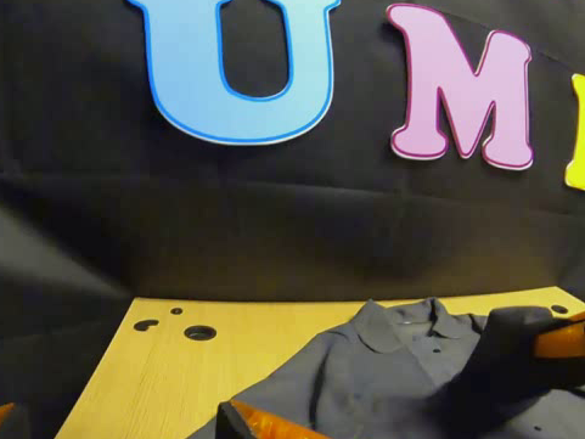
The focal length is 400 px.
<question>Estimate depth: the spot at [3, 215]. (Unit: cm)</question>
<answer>~50.9 cm</answer>
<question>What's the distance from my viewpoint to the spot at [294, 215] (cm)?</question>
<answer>~66.0 cm</answer>
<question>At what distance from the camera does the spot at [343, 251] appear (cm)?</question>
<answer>~71.4 cm</answer>
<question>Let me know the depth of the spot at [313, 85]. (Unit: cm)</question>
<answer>~58.0 cm</answer>
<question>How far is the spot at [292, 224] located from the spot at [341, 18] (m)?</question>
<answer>~0.399 m</answer>
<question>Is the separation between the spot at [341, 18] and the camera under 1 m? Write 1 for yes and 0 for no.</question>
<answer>1</answer>
